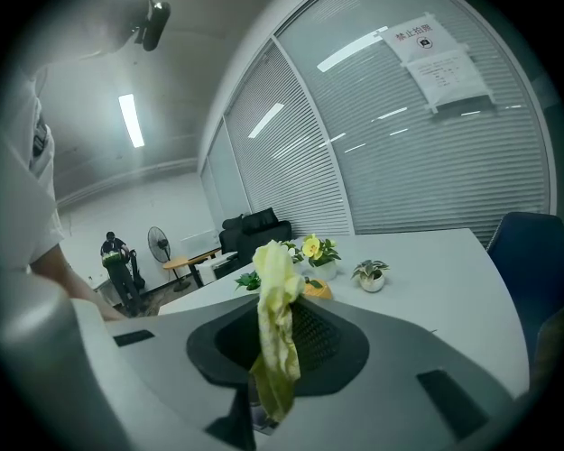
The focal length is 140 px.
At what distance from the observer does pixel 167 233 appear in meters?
2.618

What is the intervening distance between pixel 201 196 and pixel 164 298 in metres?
2.486

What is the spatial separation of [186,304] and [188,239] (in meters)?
1.213

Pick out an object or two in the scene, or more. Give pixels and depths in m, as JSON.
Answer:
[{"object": "yellow cloth", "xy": [275, 330], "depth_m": 0.091}]

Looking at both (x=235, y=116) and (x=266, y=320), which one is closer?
(x=266, y=320)

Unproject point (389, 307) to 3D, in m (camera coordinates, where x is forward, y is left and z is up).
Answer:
(0.231, -0.239, -0.181)

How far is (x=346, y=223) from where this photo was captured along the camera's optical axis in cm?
76.6

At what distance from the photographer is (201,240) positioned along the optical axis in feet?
5.019

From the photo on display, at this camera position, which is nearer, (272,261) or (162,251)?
(272,261)

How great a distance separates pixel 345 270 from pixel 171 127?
331.5 cm

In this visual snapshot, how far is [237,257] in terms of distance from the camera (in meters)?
1.170

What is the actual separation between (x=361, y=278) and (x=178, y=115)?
10.390 ft

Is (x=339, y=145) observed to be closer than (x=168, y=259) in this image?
Yes

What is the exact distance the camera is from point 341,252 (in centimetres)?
57.7

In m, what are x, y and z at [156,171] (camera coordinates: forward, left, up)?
(2.386, 2.938, 1.269)

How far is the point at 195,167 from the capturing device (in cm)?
299.5

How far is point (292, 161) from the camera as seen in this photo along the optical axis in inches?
35.75

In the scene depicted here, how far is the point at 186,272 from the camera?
2.783 meters
